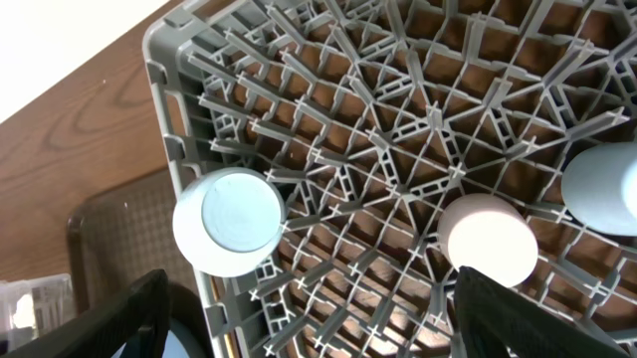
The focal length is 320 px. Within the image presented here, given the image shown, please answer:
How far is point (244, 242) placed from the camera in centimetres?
31.9

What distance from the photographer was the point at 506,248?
22.5 centimetres

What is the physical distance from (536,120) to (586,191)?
8.1 cm

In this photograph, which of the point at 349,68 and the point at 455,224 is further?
the point at 349,68

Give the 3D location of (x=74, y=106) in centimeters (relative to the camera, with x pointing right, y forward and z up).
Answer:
(-43.1, 57.1, 12.6)

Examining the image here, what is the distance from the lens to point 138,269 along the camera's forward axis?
1.606 ft

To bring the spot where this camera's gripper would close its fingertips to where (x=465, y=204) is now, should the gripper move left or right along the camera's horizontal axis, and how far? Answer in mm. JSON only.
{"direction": "right", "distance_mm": 128}

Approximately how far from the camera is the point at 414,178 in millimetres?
342

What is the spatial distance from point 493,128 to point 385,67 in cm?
12.6

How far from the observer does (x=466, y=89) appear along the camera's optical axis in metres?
0.329

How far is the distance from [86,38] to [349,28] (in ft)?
1.445

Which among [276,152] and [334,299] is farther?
[276,152]

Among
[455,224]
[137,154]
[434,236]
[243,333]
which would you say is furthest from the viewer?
[137,154]

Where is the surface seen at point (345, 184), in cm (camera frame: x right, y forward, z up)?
(3.4, 36.6, -0.8)

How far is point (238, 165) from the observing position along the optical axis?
419 mm

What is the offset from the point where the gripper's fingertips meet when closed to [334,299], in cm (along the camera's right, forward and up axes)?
(2.3, 28.0, -10.8)

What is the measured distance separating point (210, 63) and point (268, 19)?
0.095 m

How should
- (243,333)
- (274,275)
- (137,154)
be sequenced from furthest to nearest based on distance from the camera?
(137,154) → (274,275) → (243,333)

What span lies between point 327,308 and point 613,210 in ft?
0.908

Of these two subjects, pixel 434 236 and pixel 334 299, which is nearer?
pixel 434 236

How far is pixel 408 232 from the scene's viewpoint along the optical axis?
339 mm

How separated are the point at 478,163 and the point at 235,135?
0.289 metres

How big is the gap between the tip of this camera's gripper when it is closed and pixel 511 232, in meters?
0.189

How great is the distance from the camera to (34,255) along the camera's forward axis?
23.39 inches

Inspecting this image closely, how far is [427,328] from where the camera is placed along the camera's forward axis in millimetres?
327

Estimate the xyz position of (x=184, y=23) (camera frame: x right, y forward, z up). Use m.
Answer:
(-0.155, 0.379, 0.182)

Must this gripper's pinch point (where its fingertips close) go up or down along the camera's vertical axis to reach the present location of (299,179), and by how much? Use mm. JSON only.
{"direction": "up", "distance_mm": 32}
